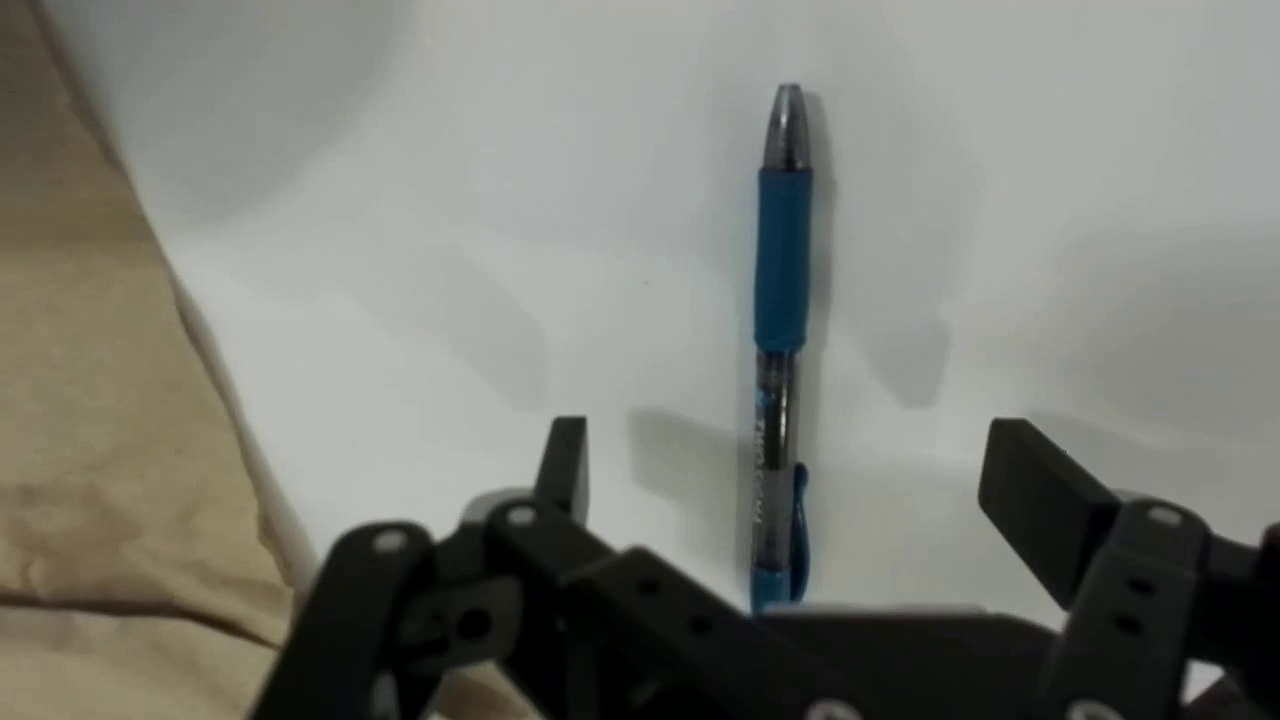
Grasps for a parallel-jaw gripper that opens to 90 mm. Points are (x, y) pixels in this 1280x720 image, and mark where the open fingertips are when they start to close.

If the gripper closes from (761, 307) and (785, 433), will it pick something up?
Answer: No

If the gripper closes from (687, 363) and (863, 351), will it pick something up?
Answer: Yes

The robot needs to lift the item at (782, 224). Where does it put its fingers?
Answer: [[702, 376], [845, 369]]

